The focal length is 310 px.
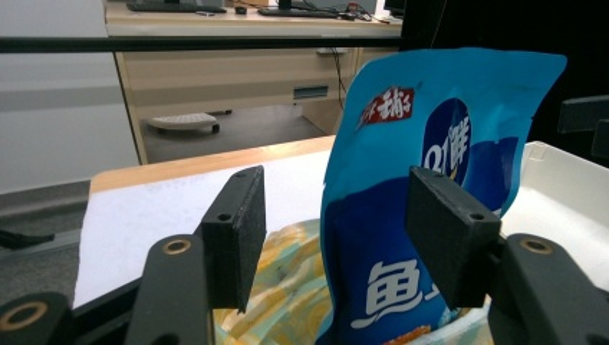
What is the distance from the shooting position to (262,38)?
115.8 cm

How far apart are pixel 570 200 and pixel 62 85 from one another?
5.092 feet

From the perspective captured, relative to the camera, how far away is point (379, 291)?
155mm

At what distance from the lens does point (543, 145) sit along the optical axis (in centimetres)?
50.0

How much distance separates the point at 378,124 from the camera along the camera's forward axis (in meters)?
0.124

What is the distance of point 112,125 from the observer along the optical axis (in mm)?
1324

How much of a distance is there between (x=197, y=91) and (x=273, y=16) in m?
0.567

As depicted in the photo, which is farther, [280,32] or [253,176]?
[280,32]

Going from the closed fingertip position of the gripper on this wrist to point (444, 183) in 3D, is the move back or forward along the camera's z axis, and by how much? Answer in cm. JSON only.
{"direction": "back", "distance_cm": 2.1}

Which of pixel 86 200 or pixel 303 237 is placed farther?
pixel 86 200

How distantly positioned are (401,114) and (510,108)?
0.097m

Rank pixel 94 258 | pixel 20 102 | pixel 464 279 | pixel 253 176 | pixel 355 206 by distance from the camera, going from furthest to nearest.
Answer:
pixel 20 102 > pixel 94 258 > pixel 355 206 > pixel 253 176 > pixel 464 279

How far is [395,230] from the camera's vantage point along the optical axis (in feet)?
0.470

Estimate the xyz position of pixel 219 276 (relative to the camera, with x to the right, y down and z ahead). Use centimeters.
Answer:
(-2.0, 2.5, 7.3)

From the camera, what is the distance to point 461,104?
15.3cm

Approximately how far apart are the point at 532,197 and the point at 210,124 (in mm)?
1807

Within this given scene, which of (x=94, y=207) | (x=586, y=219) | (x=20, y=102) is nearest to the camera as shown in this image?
(x=94, y=207)

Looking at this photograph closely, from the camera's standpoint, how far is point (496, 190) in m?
0.196

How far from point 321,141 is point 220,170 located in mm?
235

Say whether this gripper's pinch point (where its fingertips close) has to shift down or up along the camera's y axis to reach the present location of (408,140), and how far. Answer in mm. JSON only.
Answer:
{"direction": "up", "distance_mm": 20}

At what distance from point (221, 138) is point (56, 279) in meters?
1.155

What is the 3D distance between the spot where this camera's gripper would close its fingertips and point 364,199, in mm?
25

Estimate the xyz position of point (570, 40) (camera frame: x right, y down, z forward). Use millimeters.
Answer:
(991, -486, 1145)

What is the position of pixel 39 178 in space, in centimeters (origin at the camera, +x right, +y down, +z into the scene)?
(-111.1, 3.0, 129.6)

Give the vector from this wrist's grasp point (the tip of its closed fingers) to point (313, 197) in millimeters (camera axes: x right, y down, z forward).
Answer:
(5, 32, 358)

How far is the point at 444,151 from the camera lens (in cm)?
15.7

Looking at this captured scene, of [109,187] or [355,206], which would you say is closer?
[355,206]
